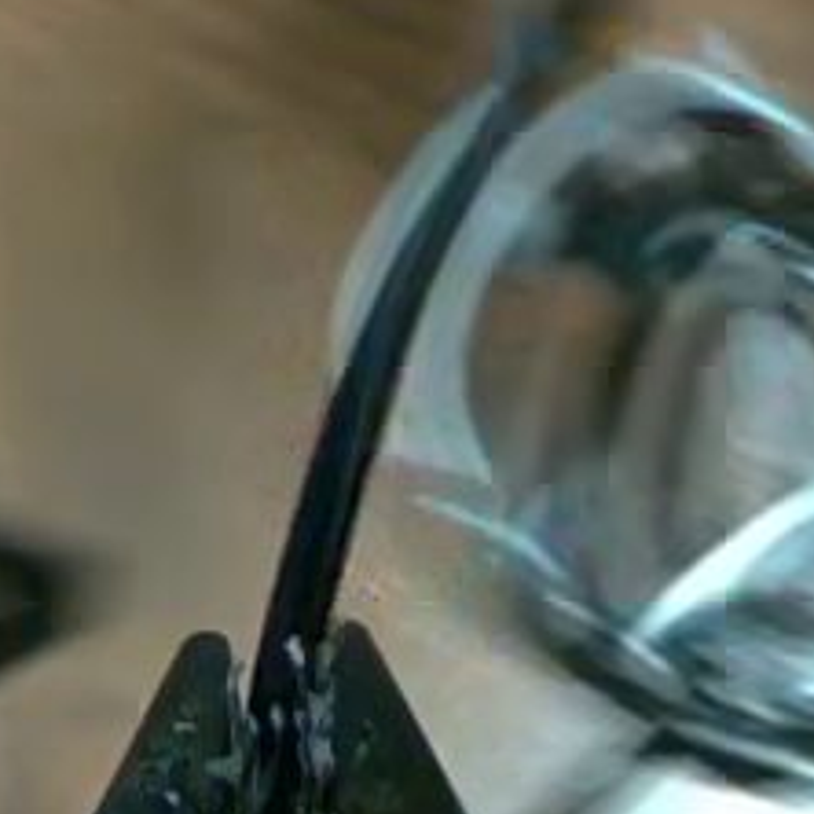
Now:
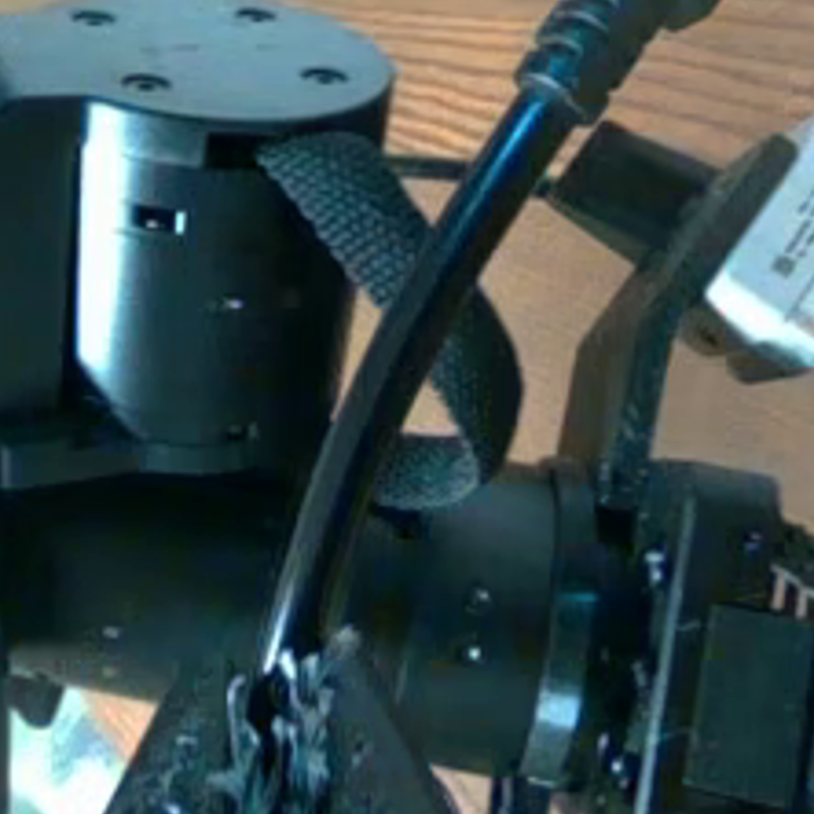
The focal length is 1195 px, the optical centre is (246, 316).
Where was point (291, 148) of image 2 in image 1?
moved
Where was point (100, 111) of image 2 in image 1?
moved
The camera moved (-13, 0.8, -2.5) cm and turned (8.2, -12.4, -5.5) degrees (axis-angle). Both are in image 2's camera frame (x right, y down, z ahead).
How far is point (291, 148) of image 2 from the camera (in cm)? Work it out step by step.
Match in image 1: it moved, so can't triangulate
Estimated depth ≈ 15.6 cm
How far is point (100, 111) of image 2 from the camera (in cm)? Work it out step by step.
Match in image 1: it moved, so can't triangulate
Estimated depth ≈ 15.5 cm
